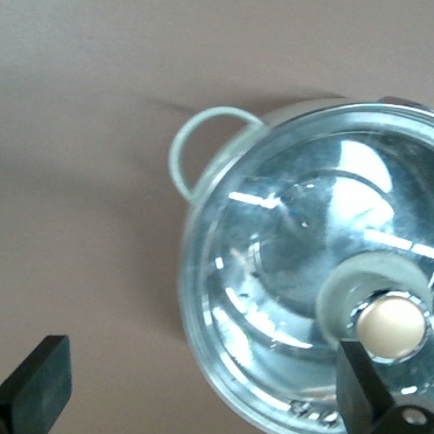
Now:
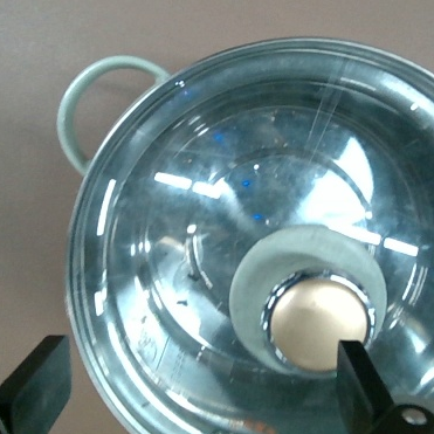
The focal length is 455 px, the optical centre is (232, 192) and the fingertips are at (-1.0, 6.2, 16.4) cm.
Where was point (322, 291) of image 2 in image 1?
[394, 304]
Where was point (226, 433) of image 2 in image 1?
[302, 401]
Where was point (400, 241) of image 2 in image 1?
[427, 246]
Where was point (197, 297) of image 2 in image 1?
[257, 291]
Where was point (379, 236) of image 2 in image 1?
[410, 242]
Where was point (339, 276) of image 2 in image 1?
[405, 292]
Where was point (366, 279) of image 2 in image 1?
[419, 290]
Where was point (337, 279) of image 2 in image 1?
[404, 294]
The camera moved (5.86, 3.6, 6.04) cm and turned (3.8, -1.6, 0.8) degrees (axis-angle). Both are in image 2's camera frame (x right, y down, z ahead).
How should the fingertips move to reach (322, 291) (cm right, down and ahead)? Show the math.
In image 1: (394, 304)
Lens distortion: small
Corrected for the turn = (394, 304) rotated by (-3.8, 1.6, -0.8) degrees = (413, 336)
Disparity in x = 413 - 322 = 91 px
Pixels from centre = 413 - 232 = 181 px
Depth = (focal length * move right - pixels from centre * move ahead) / disparity = (455 * 5.86 - 181 * 6.04) / 91 = (2666.3 - 1093.24) / 91 = 1573.06 / 91 = 17.3 cm
Right of the camera = (x - centre x) * depth / focal length = (322 - 232) * 17.3 / 455 = 3.4 cm
Down from the camera = (y - centre y) * depth / focal length = (291 - 192) * 17.3 / 455 = 3.8 cm
Offset = (right, down, depth) - fingertips = (3.4, 3.8, 17.3) - (-1.0, 6.2, 16.4) = (4.4, -2.4, 0.9) cm
If I closed now, would that point be between the fingertips? no
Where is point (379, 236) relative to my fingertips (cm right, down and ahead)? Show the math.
In image 1: (410, 242)
Lens distortion: small
Corrected for the turn = (410, 242) rotated by (-3.8, 1.6, -0.8) degrees = (428, 271)
Disparity in x = 428 - 379 = 49 px
Pixels from centre = 428 - 232 = 196 px
Depth = (focal length * move right - pixels from centre * move ahead) / disparity = (455 * 5.86 - 196 * 6.04) / 49 = (2666.3 - 1183.84) / 49 = 1482.46 / 49 = 30.3 cm
Right of the camera = (x - centre x) * depth / focal length = (379 - 232) * 30.3 / 455 = 9.8 cm
Down from the camera = (y - centre y) * depth / focal length = (236 - 192) * 30.3 / 455 = 2.9 cm
Offset = (right, down, depth) - fingertips = (9.8, 2.9, 30.3) - (-1.0, 6.2, 16.4) = (10.8, -3.3, 13.9) cm
If I closed now, would that point be between the fingertips? no
